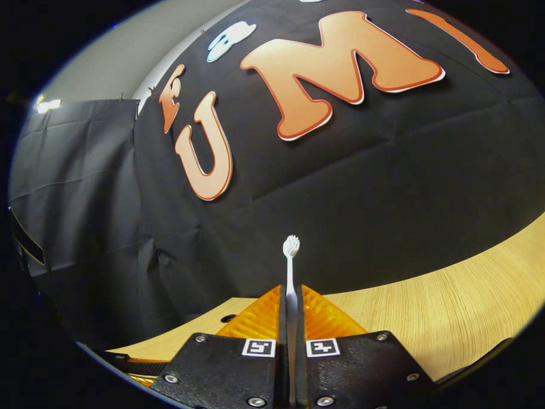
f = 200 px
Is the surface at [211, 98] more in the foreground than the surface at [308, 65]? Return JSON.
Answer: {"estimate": false}
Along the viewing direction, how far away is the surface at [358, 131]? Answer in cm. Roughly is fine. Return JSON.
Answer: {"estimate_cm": 28}
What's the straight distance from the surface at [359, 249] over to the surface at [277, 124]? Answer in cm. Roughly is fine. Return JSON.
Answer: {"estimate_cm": 33}
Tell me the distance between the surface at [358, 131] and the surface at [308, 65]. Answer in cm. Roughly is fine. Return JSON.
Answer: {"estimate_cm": 19}
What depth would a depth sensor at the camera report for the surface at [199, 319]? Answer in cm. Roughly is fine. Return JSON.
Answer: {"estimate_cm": 48}
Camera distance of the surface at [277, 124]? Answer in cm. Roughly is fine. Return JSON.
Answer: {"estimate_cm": 37}
